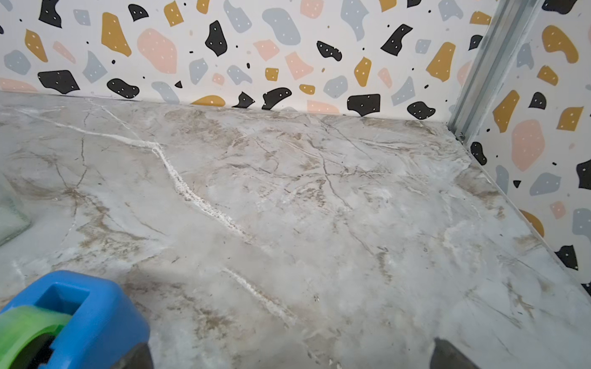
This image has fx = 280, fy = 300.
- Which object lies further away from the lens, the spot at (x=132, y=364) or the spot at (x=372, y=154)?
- The spot at (x=372, y=154) is the farther one.
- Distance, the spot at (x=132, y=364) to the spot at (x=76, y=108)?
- That's roughly 17.4 inches.
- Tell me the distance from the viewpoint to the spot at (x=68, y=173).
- Estimated at 11.6 inches.
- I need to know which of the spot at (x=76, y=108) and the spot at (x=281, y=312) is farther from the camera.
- It would be the spot at (x=76, y=108).
